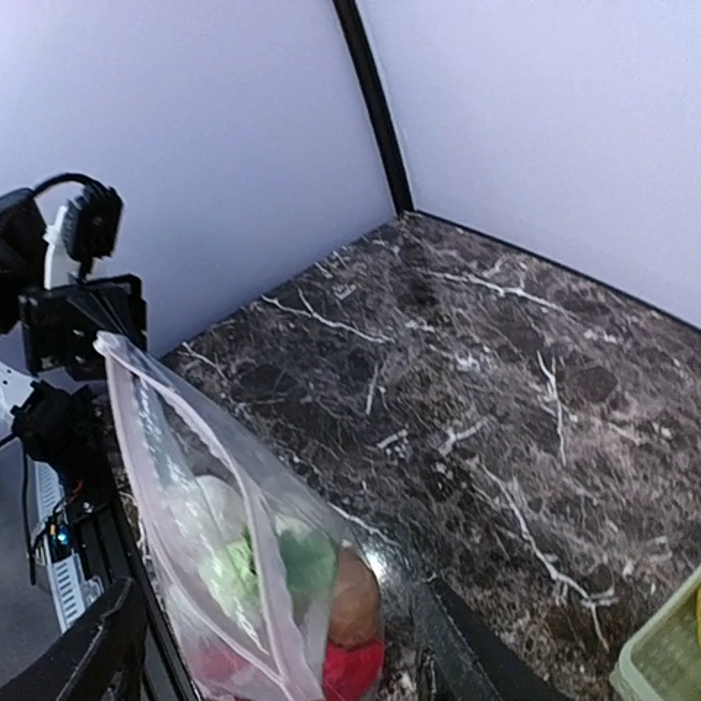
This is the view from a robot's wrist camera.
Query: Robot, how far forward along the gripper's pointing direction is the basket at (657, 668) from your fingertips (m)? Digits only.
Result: 0.067
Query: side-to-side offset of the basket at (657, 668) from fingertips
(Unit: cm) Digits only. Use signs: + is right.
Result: +30.2
